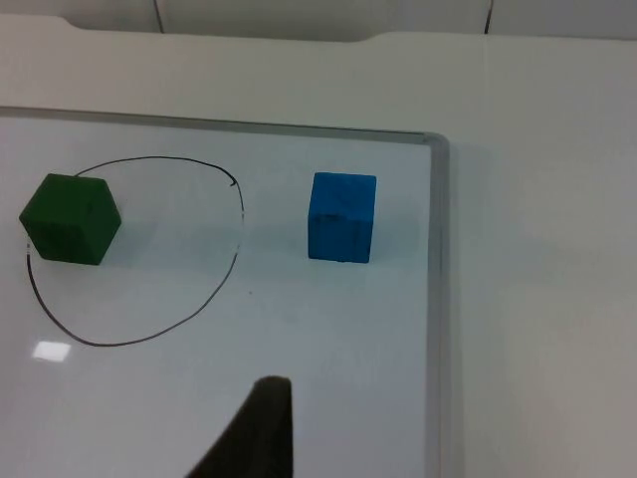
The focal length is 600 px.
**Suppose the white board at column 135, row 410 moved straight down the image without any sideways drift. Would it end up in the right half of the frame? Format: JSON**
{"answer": "no"}

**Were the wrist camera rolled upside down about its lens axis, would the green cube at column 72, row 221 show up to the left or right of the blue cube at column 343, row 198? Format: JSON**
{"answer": "right"}

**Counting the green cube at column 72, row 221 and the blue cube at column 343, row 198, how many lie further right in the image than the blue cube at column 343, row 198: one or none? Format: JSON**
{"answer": "none"}

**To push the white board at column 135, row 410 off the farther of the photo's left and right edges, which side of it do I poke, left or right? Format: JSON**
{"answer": "left"}

